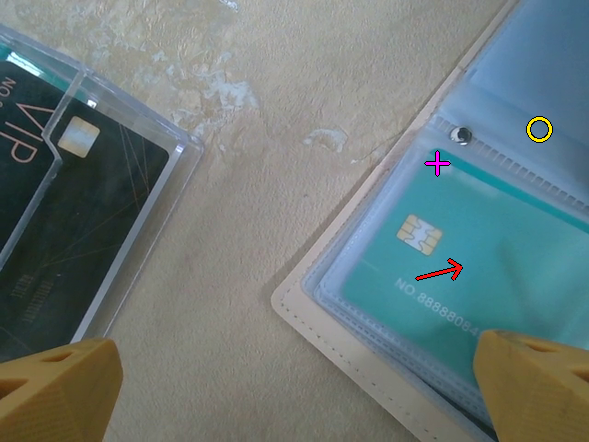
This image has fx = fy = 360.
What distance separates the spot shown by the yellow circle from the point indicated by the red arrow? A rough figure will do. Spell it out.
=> five centimetres
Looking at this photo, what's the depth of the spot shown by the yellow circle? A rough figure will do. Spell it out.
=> eleven centimetres
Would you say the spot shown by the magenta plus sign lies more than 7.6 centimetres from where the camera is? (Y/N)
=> Y
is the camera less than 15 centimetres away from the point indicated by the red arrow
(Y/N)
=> Y
